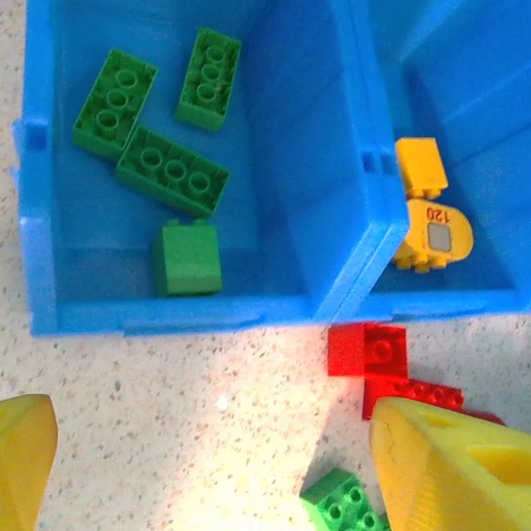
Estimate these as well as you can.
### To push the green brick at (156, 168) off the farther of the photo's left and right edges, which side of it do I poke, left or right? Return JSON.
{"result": "left"}

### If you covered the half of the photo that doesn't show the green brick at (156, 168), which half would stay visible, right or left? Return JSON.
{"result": "left"}

